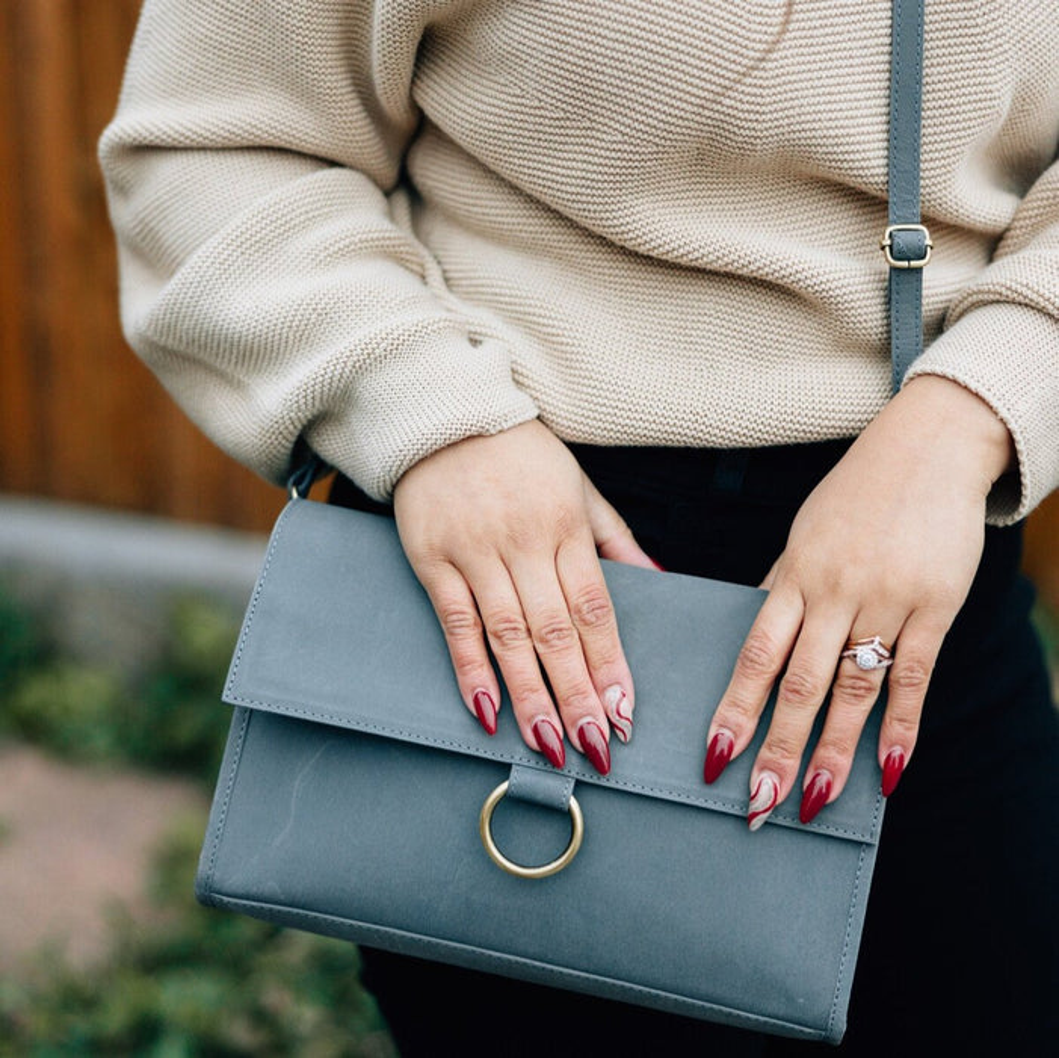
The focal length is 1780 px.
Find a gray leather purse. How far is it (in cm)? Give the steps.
Pixel: (517, 825)
Endpoints: (227, 686), (855, 934)
Span in pixels = √((855 − 227)² + (934 − 686)²) = 675 px
Real span ≈ 25.4 cm
Distance = focal length × real span ÷ span in pixels = 1780 × 25.4 ÷ 675 = 67.0 cm
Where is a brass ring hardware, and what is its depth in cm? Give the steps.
Pixel: (518, 866)
Endpoints: (478, 827), (577, 848)
Span in pixels = √((577 − 478)² + (848 − 827)²) = 101 px
Real span ≈ 3.8 cm
Distance = focal length × real span ÷ span in pixels = 1780 × 3.8 ÷ 101 = 67.0 cm
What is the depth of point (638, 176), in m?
0.663
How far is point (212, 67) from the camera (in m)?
0.705
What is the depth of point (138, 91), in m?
0.724
